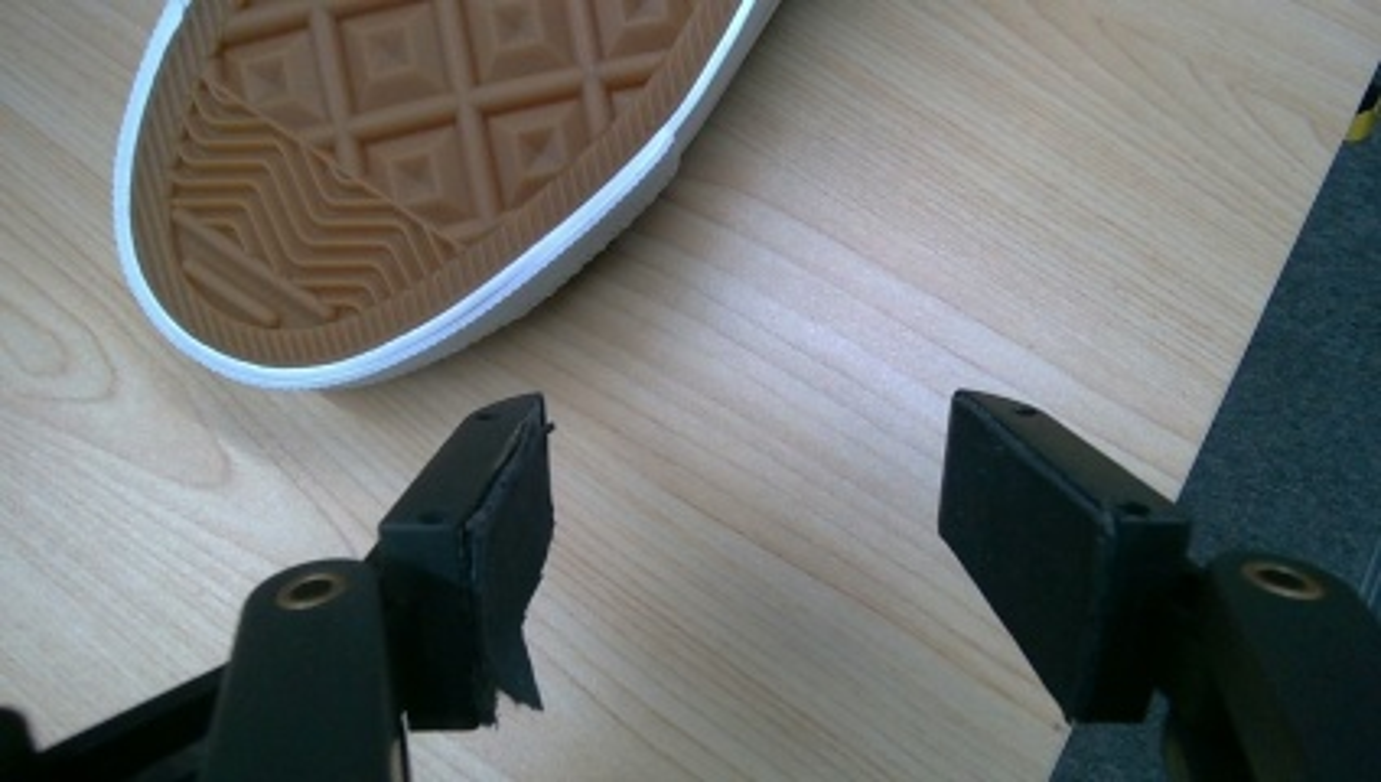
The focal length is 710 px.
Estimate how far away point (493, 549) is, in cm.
7.3
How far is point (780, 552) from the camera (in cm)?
15.8
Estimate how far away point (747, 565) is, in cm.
15.7
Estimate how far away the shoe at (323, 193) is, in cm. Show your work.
Physical size: about 10.3 cm
Endpoints: (115, 193), (656, 193)
Size in pixels = 656 - 115 = 541 px
Depth = focal length * physical size / size in pixels = 710 * 10.3 / 541 = 13.5 cm
